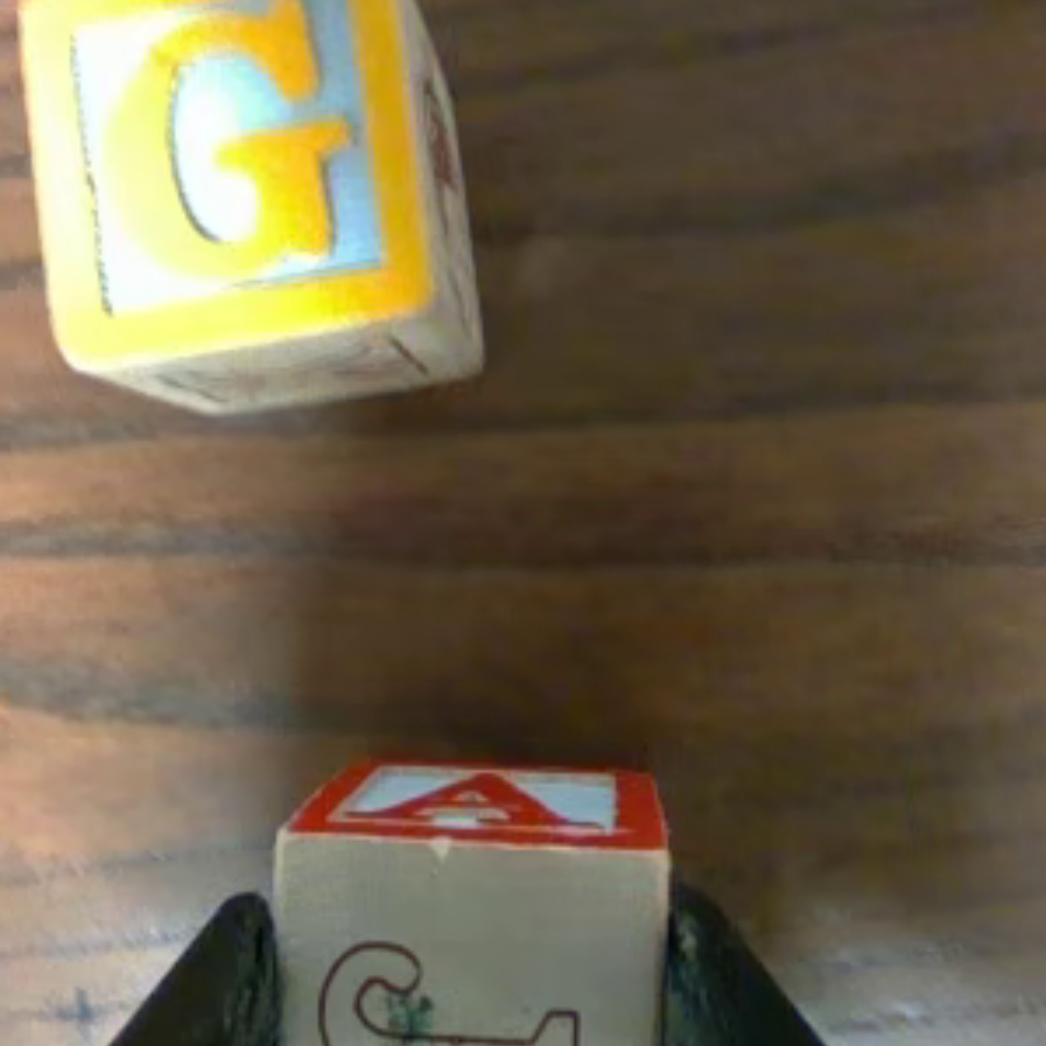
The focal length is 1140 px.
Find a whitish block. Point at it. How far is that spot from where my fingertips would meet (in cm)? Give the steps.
Where the fingertips would meet: at (445, 996), depth ≈ 9.5 cm
Whitish block: at (470, 900), depth ≈ 8.3 cm
Ahead = object depth - fingertip depth = 8.3 - 9.5 = -1.2 cm
Right of the fingertips ≈ 0.2 cm
Down from the fingertips ≈ -1.1 cm
Total distance = √(ahead² + right² + down²) = √((-1.2)² + 0.2² + (-1.1)²) = 1.6 cm
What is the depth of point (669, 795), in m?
0.110
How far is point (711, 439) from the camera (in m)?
0.108
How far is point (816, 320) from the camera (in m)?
0.107
